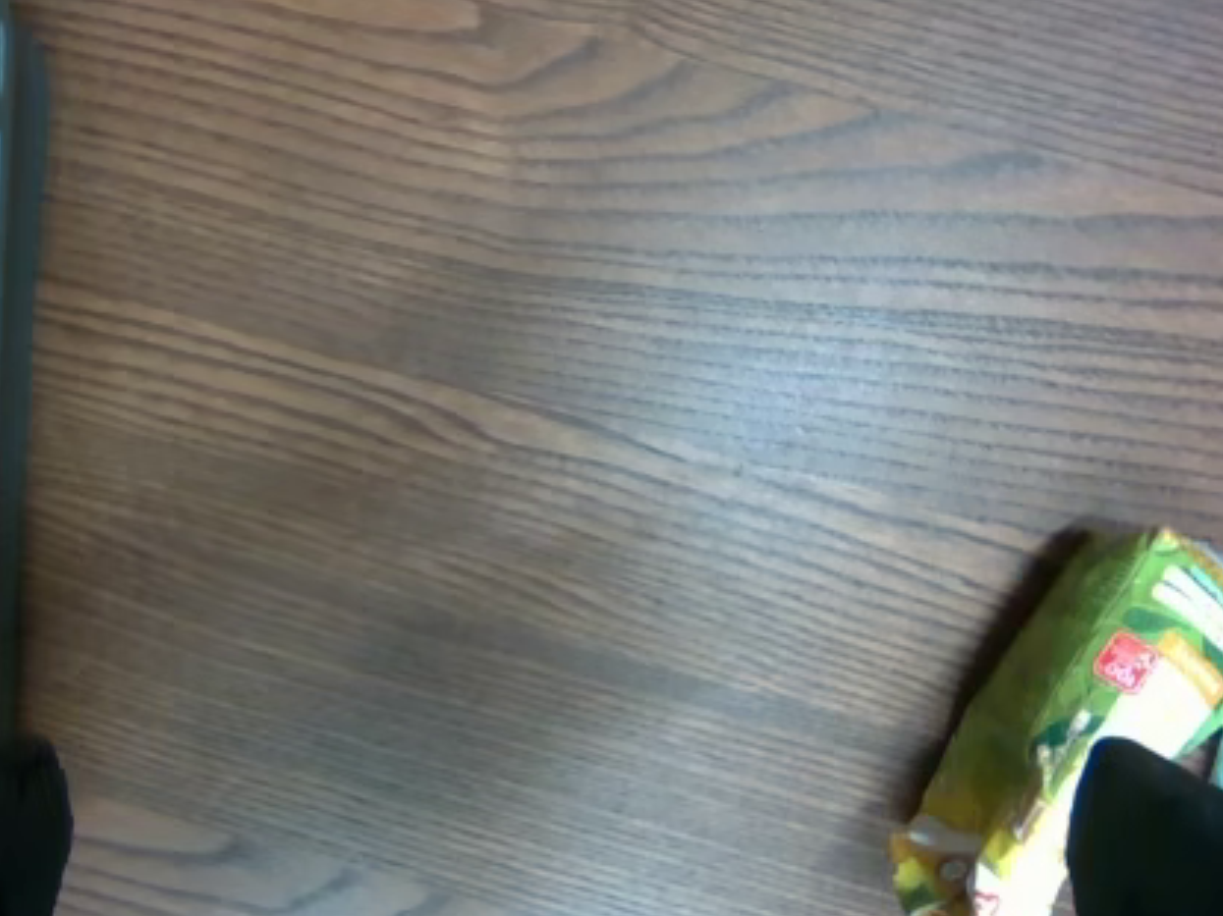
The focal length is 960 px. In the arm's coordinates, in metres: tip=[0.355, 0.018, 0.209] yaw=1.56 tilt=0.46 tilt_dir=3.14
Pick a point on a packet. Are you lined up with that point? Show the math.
Packet: at (1150, 646)
Where the gripper would land: (554, 558)
Gap right in the image ~ 0.166 m
Gap up in the image ~ -0.018 m
Image right, in the arm's axes = (cos(yaw), sin(yaw)) = (cos(1.56), sin(1.56)) = (0.011, 1.000)
Image up, in the arm's axes = (-sin(yaw), cos(yaw)) = (-1.000, 0.011)
Move = gap right * image right + gap up * image up = 0.166 * (0.011, 1.000) + (-0.018) * (-1.000, 0.011) = (0.020, 0.166) m
Goal = tip + move = (0.355, 0.018) + (0.020, 0.166) = (0.375, 0.184) m
Distance to move = sqrt(0.020**2 + 0.166**2) = 0.167 m
Lined up (within 0.02 m)? 0.167 >= 0.02, so no
